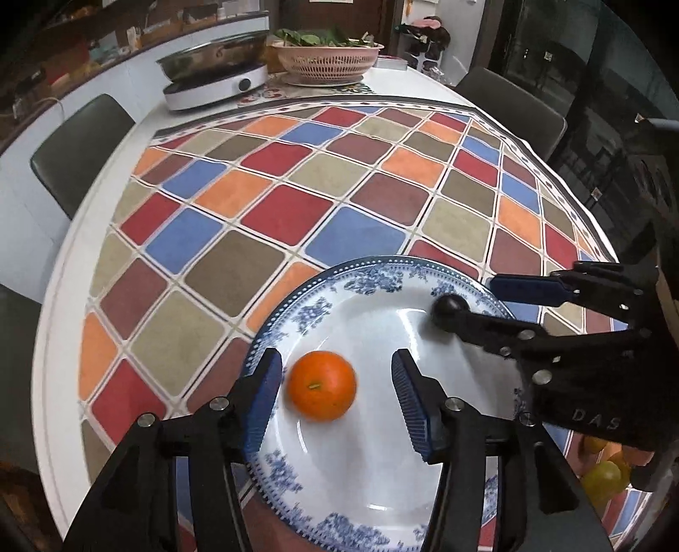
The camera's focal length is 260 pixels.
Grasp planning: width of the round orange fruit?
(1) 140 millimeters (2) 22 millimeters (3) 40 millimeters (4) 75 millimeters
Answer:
3
